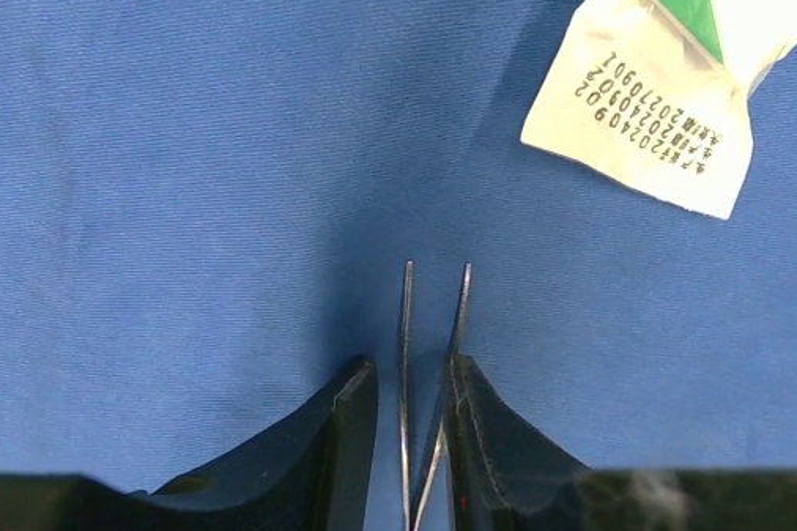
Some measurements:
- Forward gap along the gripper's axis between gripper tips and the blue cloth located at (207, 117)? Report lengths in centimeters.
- Approximately 3.0cm.
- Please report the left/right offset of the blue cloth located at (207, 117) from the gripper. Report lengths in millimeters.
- It comes to 41mm left.
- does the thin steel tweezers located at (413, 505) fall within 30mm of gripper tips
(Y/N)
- N
